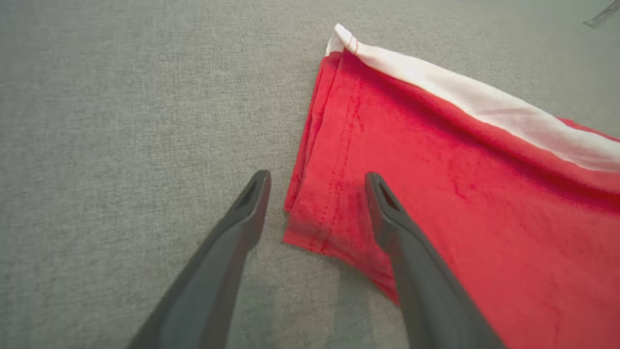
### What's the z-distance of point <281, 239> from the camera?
Approx. 0.111 m.

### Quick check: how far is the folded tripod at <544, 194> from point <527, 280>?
I don't see any folded tripod in this image.

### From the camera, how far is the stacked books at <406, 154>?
I can't find the stacked books in this picture.

